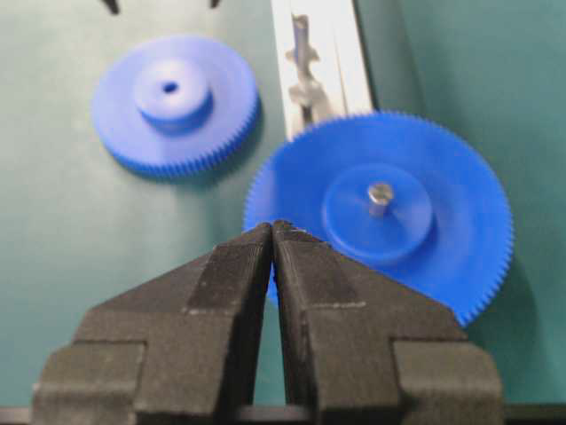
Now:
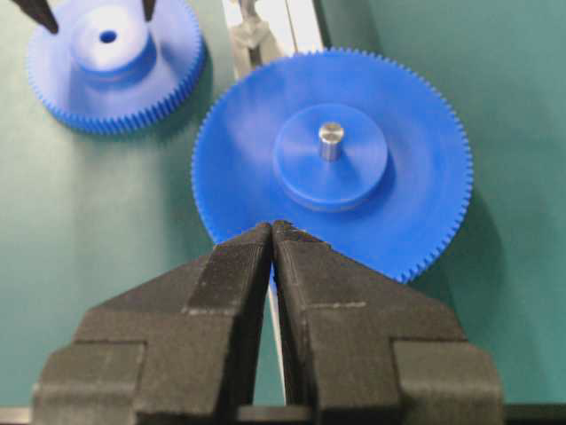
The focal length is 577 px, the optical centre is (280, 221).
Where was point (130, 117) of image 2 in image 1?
[186, 162]
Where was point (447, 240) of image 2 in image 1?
[486, 299]
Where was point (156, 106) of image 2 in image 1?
[210, 154]
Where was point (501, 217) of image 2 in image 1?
[538, 283]
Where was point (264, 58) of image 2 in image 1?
[316, 117]
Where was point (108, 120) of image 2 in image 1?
[165, 164]
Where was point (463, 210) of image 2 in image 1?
[502, 272]
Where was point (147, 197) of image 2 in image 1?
[196, 239]
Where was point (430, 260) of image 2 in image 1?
[469, 318]
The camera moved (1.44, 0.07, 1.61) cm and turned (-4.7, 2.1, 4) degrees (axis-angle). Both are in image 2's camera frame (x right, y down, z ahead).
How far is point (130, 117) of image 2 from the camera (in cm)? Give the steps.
Same point in image 1: (186, 162)
Lens distortion: small
Without the rotation = (186, 162) rotated by (4.7, -2.1, -4) degrees = (157, 121)
Parallax in x = 157 - 130 = 27 px
Pixels from centre = 157 - 280 = -123 px
Depth = (focal length * move right - pixels from centre * move ahead) / parallax = (577 * 1.44 - (-123) * 1.61) / 27 = (830.88 - (-198.03)) / 27 = 1028.91 / 27 = 38.1 cm
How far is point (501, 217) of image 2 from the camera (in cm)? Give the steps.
Same point in image 1: (538, 283)
Lens distortion: small
Without the rotation = (538, 283) rotated by (4.7, -2.1, -4) degrees = (514, 218)
Parallax in x = 514 - 501 = 13 px
Pixels from centre = 514 - 280 = 234 px
Depth = (focal length * move right - pixels from centre * move ahead) / parallax = (577 * 1.44 - 234 * 1.61) / 13 = (830.88 - 376.74) / 13 = 454.14 / 13 = 34.9 cm
